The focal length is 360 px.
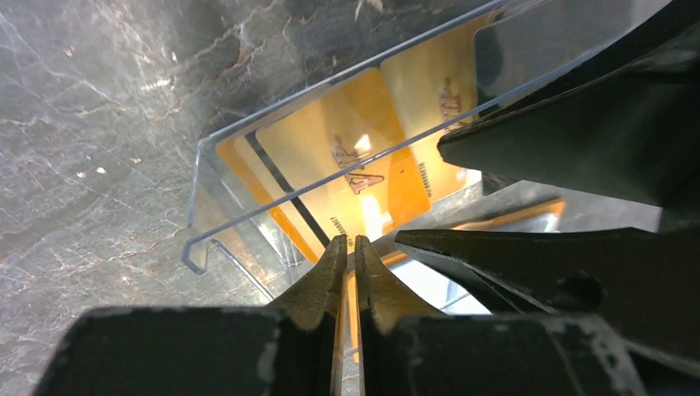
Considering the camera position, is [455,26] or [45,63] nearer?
[45,63]

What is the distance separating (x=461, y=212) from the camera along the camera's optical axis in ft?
0.72

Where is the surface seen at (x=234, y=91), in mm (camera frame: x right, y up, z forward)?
(-47, 42, 137)

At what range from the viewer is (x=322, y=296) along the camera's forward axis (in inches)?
3.33

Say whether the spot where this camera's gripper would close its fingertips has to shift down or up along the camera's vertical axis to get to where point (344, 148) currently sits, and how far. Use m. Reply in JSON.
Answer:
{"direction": "up", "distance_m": 0.041}

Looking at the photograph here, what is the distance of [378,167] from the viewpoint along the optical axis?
0.563 ft

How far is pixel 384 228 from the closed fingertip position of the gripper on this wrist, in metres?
0.05

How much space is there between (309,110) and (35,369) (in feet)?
0.68

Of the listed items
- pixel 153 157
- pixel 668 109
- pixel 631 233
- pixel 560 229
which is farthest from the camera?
pixel 560 229

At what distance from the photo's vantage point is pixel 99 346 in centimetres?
3.1

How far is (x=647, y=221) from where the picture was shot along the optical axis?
0.30 m

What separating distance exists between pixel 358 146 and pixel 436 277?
0.13 metres

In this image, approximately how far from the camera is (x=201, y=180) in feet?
0.51

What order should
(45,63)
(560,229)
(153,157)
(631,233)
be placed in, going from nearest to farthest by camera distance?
(631,233) → (45,63) → (153,157) → (560,229)

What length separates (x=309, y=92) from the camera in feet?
0.47

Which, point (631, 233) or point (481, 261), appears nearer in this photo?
point (631, 233)

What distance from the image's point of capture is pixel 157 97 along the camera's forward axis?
130 millimetres

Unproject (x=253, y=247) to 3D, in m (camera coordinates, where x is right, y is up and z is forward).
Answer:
(-0.053, -0.025, 0.186)

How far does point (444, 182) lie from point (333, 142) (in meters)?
0.07

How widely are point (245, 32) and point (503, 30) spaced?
0.357 feet

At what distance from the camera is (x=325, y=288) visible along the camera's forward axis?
9.0 centimetres

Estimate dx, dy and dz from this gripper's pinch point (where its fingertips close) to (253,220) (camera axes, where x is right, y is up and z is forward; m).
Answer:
(-0.048, 0.008, 0.025)

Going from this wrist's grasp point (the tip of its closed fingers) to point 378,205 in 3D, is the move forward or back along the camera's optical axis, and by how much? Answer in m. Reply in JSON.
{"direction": "forward", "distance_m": 0.035}

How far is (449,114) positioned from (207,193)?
0.12 metres

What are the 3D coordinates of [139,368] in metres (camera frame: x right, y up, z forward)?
(-0.018, -0.014, 0.030)

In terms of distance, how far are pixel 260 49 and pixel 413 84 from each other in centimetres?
6.5

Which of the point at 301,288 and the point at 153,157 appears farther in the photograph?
the point at 153,157
